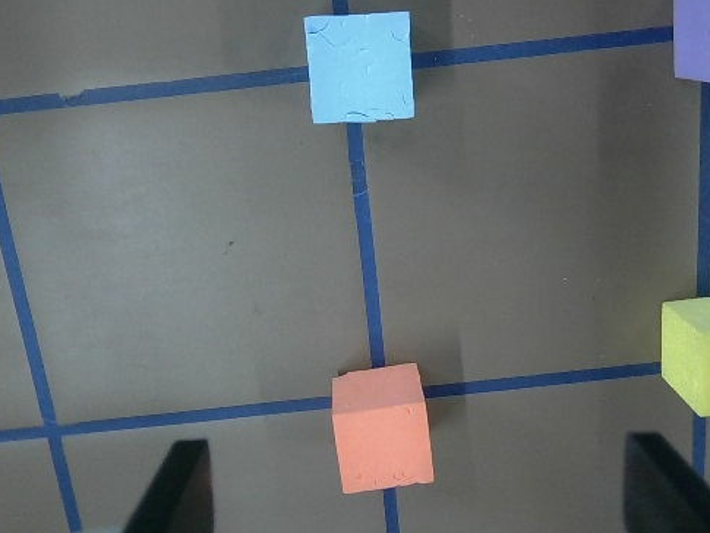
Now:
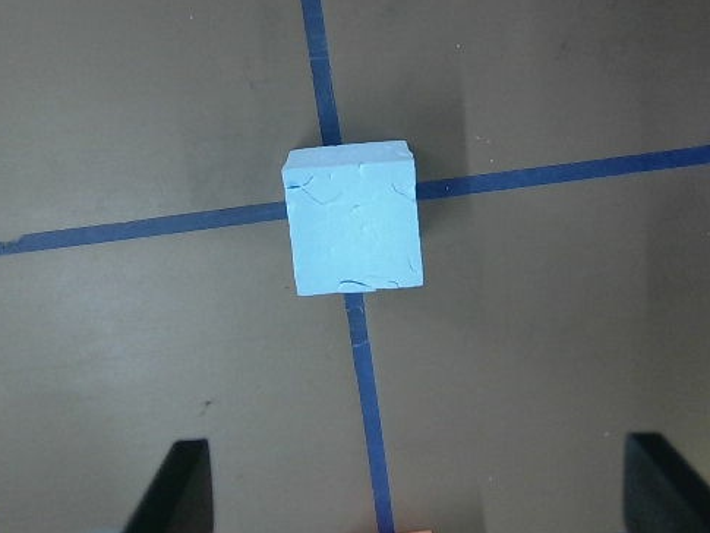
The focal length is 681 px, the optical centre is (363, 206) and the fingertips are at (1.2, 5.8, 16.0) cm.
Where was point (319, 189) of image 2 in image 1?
[333, 34]
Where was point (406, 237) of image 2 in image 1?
[401, 77]
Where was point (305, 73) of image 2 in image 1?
out of view
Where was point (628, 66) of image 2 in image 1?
out of view
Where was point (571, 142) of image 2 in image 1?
[537, 22]
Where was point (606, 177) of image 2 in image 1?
[566, 53]
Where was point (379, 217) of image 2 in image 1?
[380, 59]
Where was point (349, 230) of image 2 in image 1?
[355, 69]
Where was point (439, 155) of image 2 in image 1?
[429, 31]
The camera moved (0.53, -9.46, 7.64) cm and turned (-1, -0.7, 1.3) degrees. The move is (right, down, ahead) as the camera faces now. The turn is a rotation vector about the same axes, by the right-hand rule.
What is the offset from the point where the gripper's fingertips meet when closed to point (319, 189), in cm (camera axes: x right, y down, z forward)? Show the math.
Match in image 1: (333, 34)
Lens distortion: small
Corrected for the turn = (333, 34) rotated by (1, 0.7, -1.3) degrees = (337, 22)
Shift in y = 22 - 189 = -167 px
Pixels from centre = 22 - 206 = -184 px
Depth = (focal length · move down - pixels from centre · move ahead) / shift = (681 · (-9.46) - (-184) · 7.64) / (-167) = (-6442.26 - (-1405.76)) / (-167) = -5036.5 / (-167) = 30.2 cm
Right of the camera = (x - centre x) · depth / focal length = (319 - 363) · 30.2 / 681 = -2.0 cm
Down from the camera = (y - centre y) · depth / focal length = (189 - 206) · 30.2 / 681 = -0.8 cm
From the fingertips = (right, down, depth) - fingertips = (-2.0, -0.8, 30.2) - (1.2, 5.8, 16.0) = (-3.2, -6.6, 14.2) cm
Between the fingers? no
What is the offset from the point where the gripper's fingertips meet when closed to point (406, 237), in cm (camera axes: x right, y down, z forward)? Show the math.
Match in image 1: (401, 77)
Lens distortion: small
Corrected for the turn = (401, 77) rotated by (1, 0.7, -1.3) degrees = (406, 64)
Shift in y = 64 - 237 = -173 px
Pixels from centre = 64 - 206 = -142 px
Depth = (focal length · move down - pixels from centre · move ahead) / shift = (681 · (-9.46) - (-142) · 7.64) / (-173) = (-6442.26 - (-1084.88)) / (-173) = -5357.38 / (-173) = 31.0 cm
Right of the camera = (x - centre x) · depth / focal length = (406 - 363) · 31.0 / 681 = 2.0 cm
Down from the camera = (y - centre y) · depth / focal length = (237 - 206) · 31.0 / 681 = 1.4 cm
From the fingertips = (right, down, depth) - fingertips = (2.0, 1.4, 31.0) - (1.2, 5.8, 16.0) = (0.8, -4.4, 15.0) cm
Between the fingers? no
